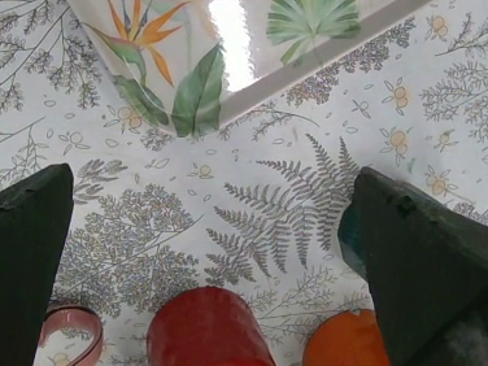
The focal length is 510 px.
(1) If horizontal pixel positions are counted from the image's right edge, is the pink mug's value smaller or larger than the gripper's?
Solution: larger
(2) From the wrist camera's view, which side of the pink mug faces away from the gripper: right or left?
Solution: left
